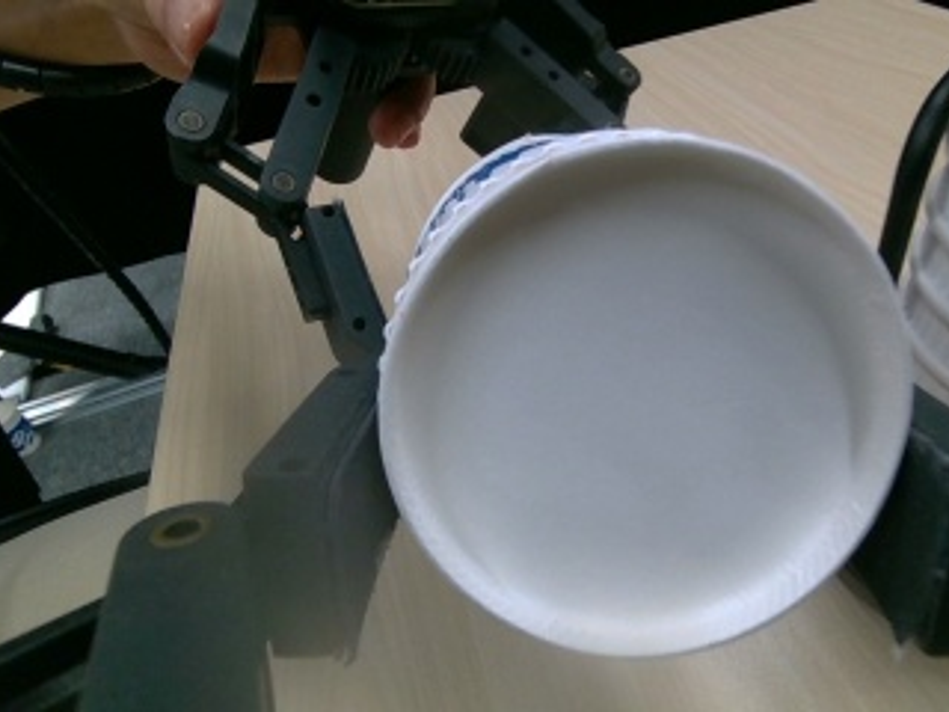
depth at the paper cup seen at (647,363) (inches) ... 3
